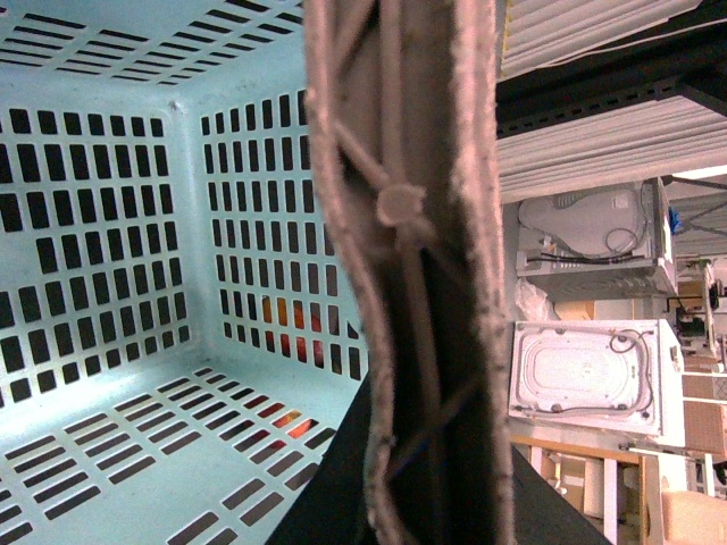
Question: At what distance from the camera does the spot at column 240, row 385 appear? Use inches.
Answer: 12.8 inches

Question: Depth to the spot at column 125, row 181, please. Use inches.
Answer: 11.5 inches

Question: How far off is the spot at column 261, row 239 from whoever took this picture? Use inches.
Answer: 11.9 inches

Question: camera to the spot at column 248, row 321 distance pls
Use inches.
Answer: 12.9 inches

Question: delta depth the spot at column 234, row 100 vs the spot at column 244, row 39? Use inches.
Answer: 2.3 inches

